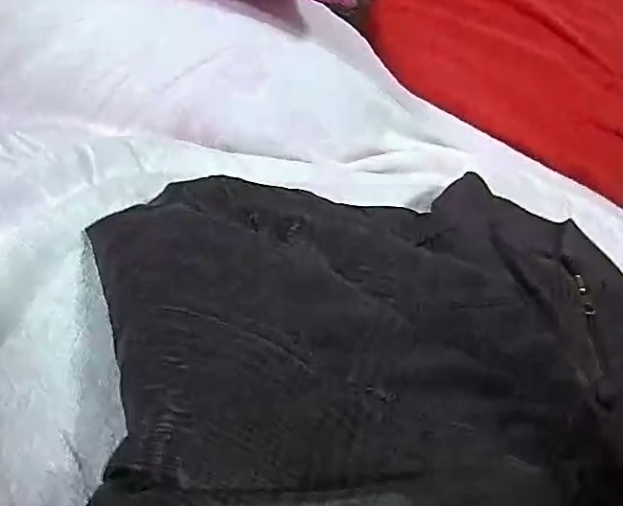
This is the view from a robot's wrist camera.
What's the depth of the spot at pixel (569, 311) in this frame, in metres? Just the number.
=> 0.307
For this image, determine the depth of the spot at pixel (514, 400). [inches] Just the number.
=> 8.2
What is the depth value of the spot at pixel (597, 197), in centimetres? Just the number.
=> 62.9
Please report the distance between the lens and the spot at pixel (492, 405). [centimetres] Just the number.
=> 19.7
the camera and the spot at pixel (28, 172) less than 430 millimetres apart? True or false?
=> True.
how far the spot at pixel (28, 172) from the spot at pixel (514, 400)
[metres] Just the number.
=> 0.245
